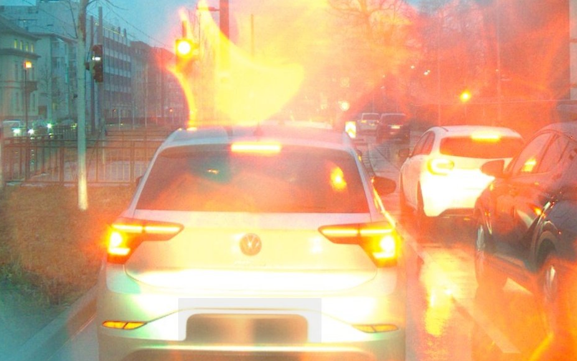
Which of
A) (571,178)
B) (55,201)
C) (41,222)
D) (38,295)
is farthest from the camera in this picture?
(55,201)

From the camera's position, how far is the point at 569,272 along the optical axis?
6.48m

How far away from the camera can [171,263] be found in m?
5.18

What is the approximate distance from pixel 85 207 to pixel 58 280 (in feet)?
20.0

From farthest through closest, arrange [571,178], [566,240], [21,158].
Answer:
[21,158], [571,178], [566,240]

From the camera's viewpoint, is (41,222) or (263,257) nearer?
(263,257)

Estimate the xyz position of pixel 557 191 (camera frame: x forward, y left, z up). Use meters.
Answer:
(6.57, -1.77, -0.07)

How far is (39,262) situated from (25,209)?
639cm

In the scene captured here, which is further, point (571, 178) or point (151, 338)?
point (571, 178)

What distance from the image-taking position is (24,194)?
18588 millimetres

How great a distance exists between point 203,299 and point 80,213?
376 inches

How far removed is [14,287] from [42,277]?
531 millimetres

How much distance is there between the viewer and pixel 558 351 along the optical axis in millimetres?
6181

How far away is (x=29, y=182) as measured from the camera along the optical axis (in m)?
21.1

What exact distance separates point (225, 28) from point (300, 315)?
27009mm

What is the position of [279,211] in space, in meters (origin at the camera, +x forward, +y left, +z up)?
(5.19, 0.04, -0.15)

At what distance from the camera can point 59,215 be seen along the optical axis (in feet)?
48.7

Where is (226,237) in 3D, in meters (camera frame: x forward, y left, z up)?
(5.17, 0.31, -0.27)

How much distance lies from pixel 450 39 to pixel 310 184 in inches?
349

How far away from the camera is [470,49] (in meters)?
13.6

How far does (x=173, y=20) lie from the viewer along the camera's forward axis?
31.3 meters

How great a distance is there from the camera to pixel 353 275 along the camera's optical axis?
17.0 ft
